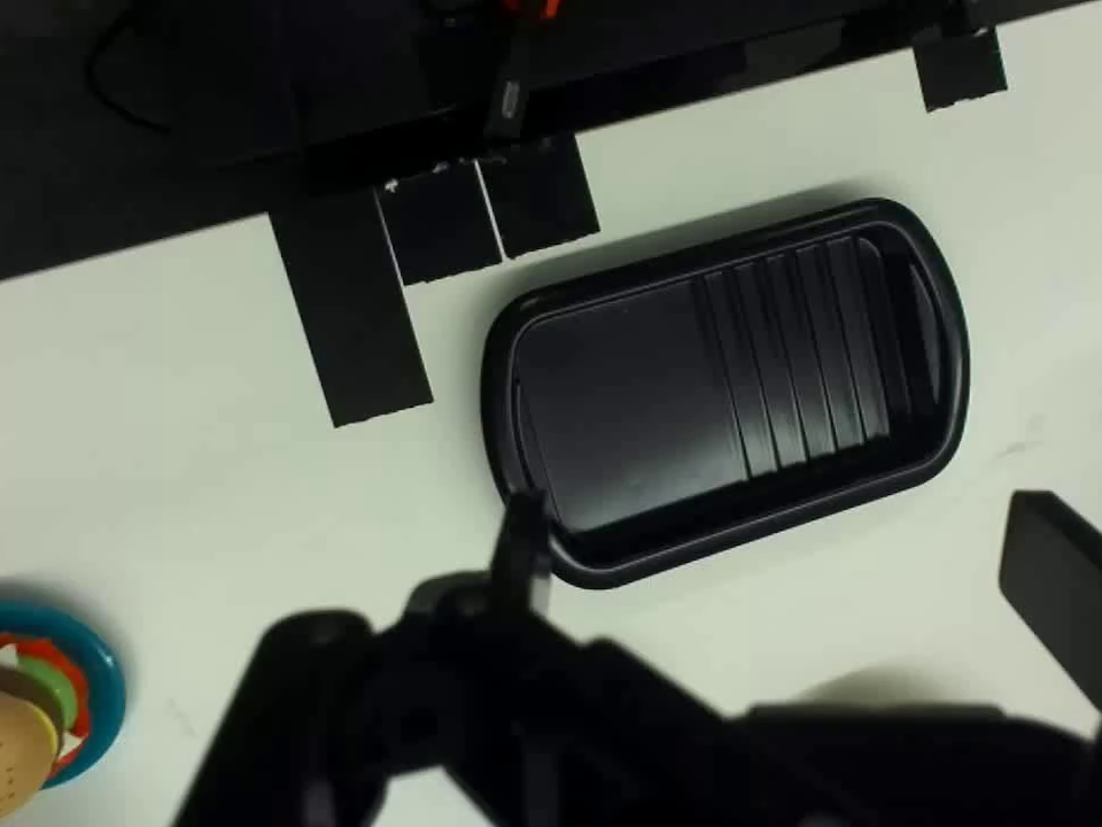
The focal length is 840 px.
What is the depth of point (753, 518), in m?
0.450
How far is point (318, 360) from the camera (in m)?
0.412
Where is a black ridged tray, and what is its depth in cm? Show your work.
Pixel: (722, 391)
Edge pixels: (489, 462), (966, 328)
Span in pixels = √((966 − 489)² + (462 − 328)²) = 495 px
Actual span ≈ 26.6 cm
Depth = focal length × actual span / span in pixels = 840 × 26.6 / 495 = 45.1 cm
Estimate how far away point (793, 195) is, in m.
0.450
